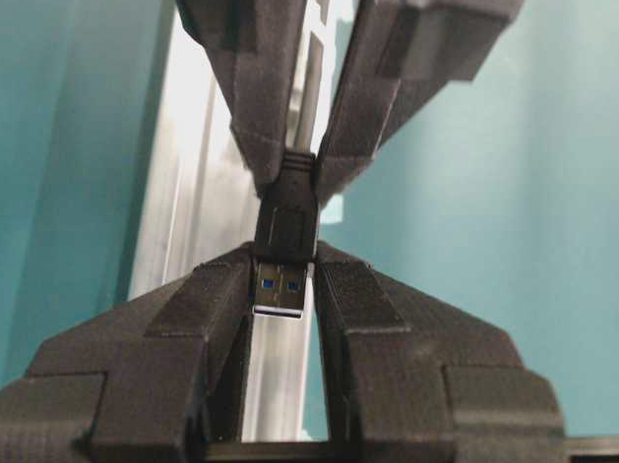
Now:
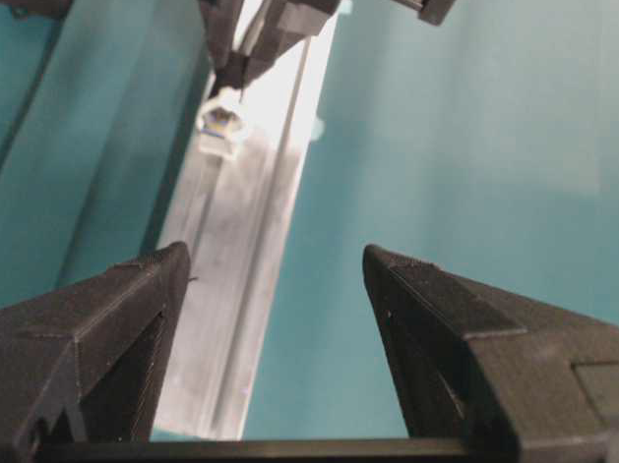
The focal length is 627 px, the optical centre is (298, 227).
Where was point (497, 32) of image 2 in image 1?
[588, 192]
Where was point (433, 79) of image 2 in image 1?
[495, 309]
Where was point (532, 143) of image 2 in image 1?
out of view
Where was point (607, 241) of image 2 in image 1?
out of view
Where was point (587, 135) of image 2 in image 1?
out of view
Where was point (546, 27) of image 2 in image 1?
out of view
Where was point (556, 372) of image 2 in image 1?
on the gripper
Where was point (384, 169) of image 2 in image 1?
out of view
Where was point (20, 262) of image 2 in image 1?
out of view
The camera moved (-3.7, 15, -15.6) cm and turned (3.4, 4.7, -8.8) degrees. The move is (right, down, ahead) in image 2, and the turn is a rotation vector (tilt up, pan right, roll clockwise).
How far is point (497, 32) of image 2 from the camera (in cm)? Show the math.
Match in image 1: (588, 192)
Lens distortion: small
Corrected for the turn = (588, 192) rotated by (-3.4, -4.7, 8.8) degrees = (527, 269)
Disparity in y = 269 - 32 = 237 px
Pixels from centre = 269 - 227 = 42 px
Depth = (focal length * move down - pixels from centre * move ahead) / disparity = (627 * 15 - 42 * (-15.6)) / 237 = (9405 - (-655.2)) / 237 = 10060.2 / 237 = 42.4 cm
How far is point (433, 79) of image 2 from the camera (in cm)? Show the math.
Match in image 1: (495, 309)
Lens distortion: small
Corrected for the turn = (495, 309) rotated by (-3.4, -4.7, 8.8) degrees = (424, 370)
Disparity in y = 370 - 79 = 291 px
Pixels from centre = 370 - 227 = 143 px
Depth = (focal length * move down - pixels from centre * move ahead) / disparity = (627 * 15 - 143 * (-15.6)) / 291 = (9405 - (-2230.8)) / 291 = 11635.8 / 291 = 40.0 cm
